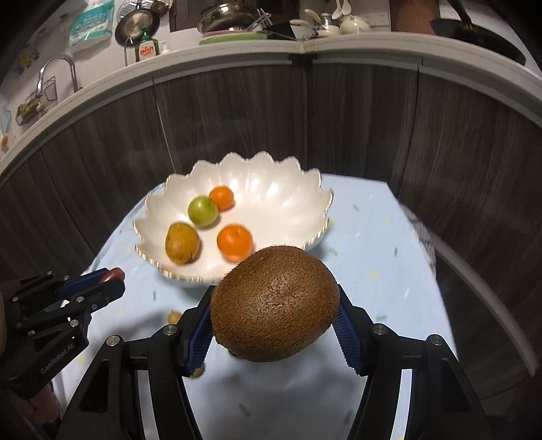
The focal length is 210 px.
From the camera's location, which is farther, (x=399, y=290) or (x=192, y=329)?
(x=399, y=290)

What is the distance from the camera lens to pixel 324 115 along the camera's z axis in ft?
1.747

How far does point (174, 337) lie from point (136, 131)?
0.560 meters

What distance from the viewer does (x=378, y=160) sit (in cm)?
42.5

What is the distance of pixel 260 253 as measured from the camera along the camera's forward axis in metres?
0.096

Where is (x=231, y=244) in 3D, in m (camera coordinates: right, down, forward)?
(-0.051, 0.015, 0.249)

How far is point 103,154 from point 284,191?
501mm

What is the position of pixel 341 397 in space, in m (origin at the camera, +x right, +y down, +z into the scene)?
(0.062, 0.152, 0.139)

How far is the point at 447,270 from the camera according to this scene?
0.326 meters

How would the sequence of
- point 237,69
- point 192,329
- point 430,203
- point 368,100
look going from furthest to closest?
point 237,69 → point 368,100 → point 430,203 → point 192,329

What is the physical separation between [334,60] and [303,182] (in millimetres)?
385

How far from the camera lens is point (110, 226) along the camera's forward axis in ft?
1.702

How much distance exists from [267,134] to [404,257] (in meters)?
0.524

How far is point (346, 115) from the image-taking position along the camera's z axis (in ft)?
1.490

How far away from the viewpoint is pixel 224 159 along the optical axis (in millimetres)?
376

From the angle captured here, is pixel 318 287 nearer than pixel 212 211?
Yes

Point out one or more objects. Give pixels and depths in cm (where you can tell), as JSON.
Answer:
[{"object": "bowl", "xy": [298, 190], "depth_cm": 33.3}, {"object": "small tan fruit", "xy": [174, 316]}, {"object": "brown kiwi", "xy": [275, 309], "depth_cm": 7.4}]

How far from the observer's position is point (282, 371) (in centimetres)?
16.8
